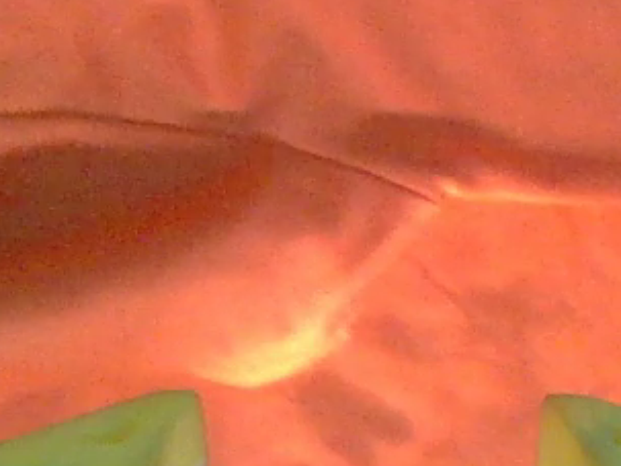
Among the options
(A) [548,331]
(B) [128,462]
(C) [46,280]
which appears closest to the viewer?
(B) [128,462]

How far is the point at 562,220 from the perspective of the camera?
30.1 centimetres

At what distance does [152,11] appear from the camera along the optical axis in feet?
0.70

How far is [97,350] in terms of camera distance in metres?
0.21

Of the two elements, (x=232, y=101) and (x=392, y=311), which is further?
(x=392, y=311)

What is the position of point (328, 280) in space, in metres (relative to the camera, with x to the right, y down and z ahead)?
(0.006, 0.013, 0.233)

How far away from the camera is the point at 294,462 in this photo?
0.28 meters

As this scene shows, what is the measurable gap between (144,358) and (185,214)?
41 mm

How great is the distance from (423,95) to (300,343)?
0.292 ft

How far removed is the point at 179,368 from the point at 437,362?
104 mm

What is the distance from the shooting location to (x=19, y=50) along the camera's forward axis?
0.20m

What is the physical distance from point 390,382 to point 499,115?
10.1 cm

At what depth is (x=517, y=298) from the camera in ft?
0.99

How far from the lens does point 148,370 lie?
22.8 cm

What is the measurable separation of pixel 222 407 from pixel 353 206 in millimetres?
77

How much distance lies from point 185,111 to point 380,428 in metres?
0.14

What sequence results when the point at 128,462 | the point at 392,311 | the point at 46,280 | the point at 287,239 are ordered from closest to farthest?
1. the point at 128,462
2. the point at 46,280
3. the point at 287,239
4. the point at 392,311

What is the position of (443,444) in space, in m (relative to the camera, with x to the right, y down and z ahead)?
(0.050, 0.078, 0.305)

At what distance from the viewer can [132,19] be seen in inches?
8.30

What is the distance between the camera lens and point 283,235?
0.729ft

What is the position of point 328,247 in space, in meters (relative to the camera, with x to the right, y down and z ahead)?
(0.006, 0.004, 0.230)

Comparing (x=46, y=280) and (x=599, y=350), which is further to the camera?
(x=599, y=350)

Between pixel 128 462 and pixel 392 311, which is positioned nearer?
pixel 128 462
